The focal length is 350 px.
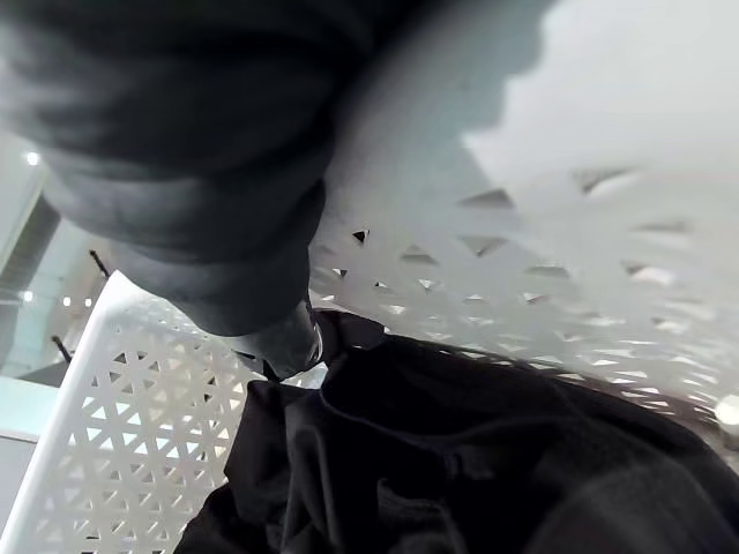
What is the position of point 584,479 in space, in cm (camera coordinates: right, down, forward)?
(7.9, 6.7, 12.2)

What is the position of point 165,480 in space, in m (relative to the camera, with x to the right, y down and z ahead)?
(-0.121, 0.119, 0.216)

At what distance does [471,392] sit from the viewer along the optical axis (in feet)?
0.46

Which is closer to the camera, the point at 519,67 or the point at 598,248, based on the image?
the point at 519,67

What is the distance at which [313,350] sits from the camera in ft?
0.38

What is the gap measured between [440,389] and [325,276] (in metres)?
0.07

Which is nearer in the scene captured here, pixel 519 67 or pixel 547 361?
pixel 519 67

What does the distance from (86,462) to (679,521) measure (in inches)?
10.49

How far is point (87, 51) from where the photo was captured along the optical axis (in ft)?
0.11

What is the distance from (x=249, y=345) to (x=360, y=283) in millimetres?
35

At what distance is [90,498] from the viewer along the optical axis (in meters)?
0.19

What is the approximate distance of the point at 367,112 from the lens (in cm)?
5.1

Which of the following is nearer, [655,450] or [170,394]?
[655,450]

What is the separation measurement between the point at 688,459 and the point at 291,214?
162mm

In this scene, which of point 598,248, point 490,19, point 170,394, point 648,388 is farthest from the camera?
point 170,394

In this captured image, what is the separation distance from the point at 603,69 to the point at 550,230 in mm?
28

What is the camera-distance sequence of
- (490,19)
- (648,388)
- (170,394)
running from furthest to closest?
(170,394)
(648,388)
(490,19)

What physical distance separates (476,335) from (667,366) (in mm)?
53

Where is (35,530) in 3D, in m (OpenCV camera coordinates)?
(-0.164, 0.121, 0.170)

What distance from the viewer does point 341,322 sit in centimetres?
13.1

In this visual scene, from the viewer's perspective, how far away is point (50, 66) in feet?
0.11

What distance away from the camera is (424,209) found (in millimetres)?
65

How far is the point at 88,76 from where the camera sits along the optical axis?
0.114ft
